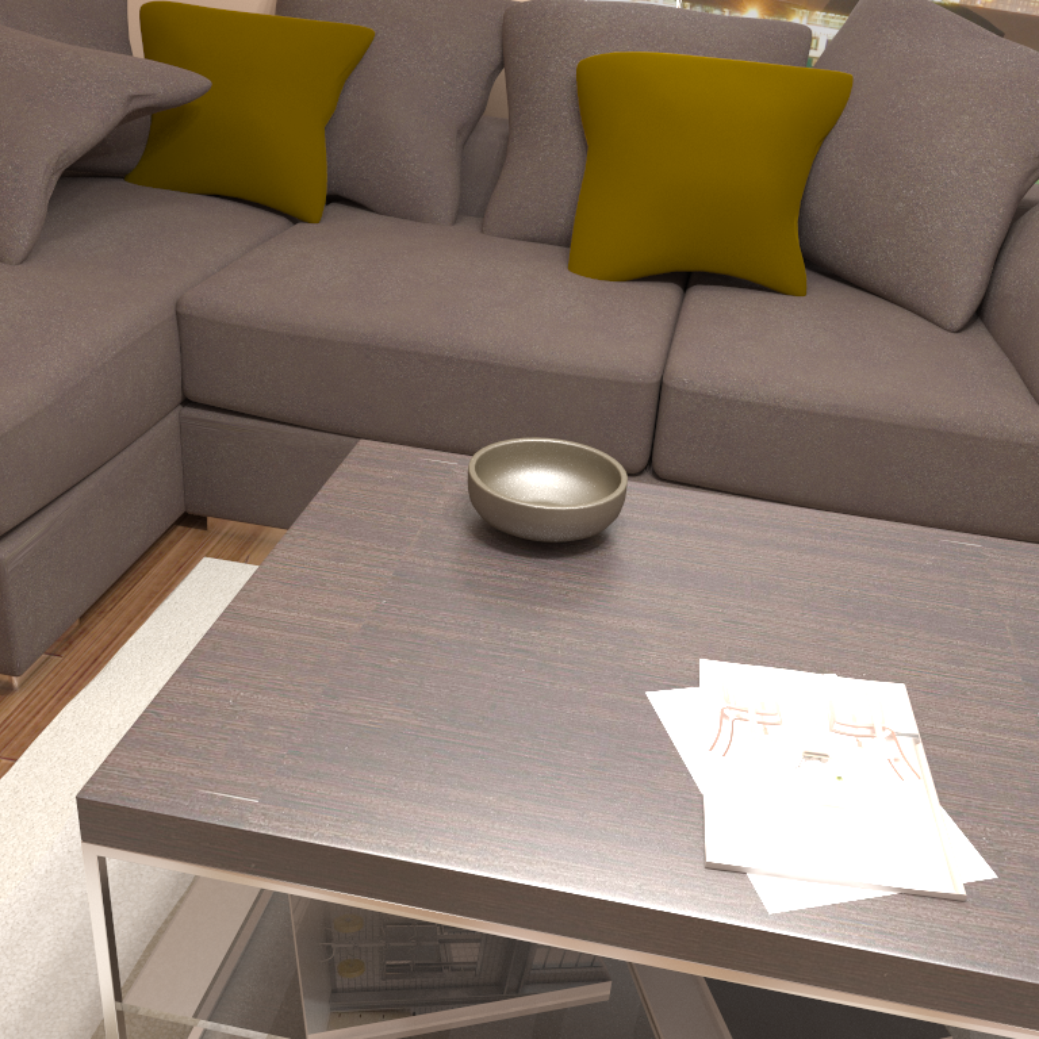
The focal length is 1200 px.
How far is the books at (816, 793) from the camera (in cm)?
125.6
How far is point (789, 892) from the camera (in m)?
1.24
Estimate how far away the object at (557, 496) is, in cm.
166.2
